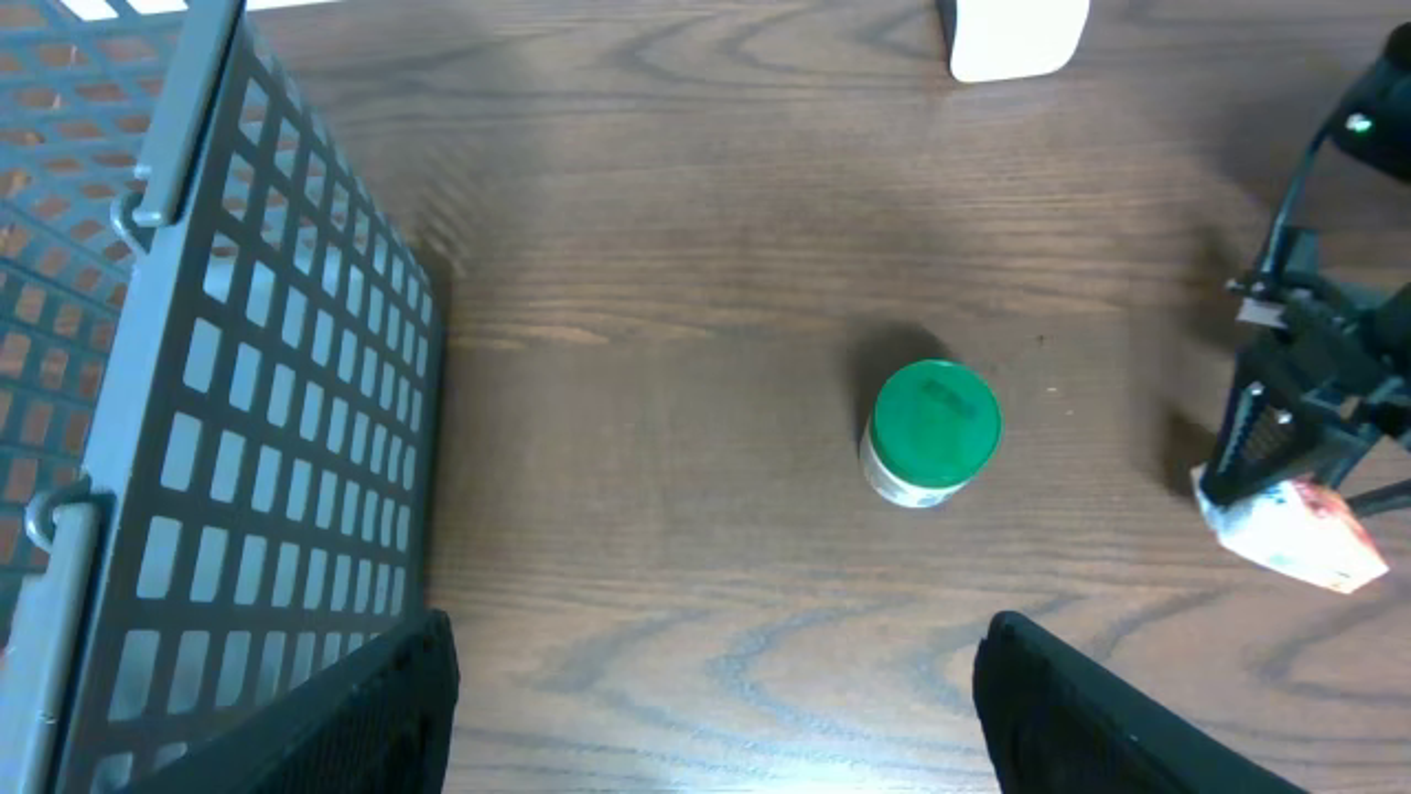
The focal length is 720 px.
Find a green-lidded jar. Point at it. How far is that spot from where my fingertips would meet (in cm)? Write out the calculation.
Where the fingertips would meet: pixel (703, 651), depth ≈ 9.5 cm
Green-lidded jar: pixel (933, 433), depth ≈ 37.2 cm
Forward = object depth - fingertip depth = 37.2 - 9.5 = 27.7 cm
Right of the fingertips ≈ 11.7 cm
Down from the fingertips ≈ -1.5 cm
Distance = √(forward² + right² + down²) = √(27.7² + 11.7² + (-1.5)²) = 30.1 cm
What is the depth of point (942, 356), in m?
0.47
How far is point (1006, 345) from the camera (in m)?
0.47
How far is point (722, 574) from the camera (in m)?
0.44
